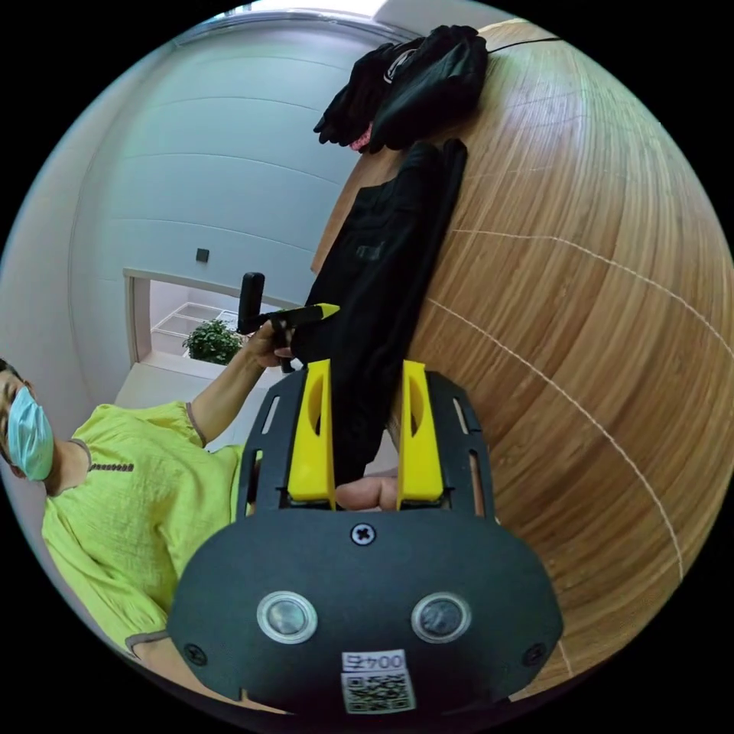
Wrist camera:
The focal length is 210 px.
Distance of the spot at <449, 475> from camera < 0.049 m? Reply YES or NO.
NO
From where the camera stands, is the spot at <317, 489> or the spot at <472, 239> closer?
The spot at <317, 489>
For this image, is the spot at <265, 472> less than 0.03 m away from the camera? Reply YES or NO.
NO
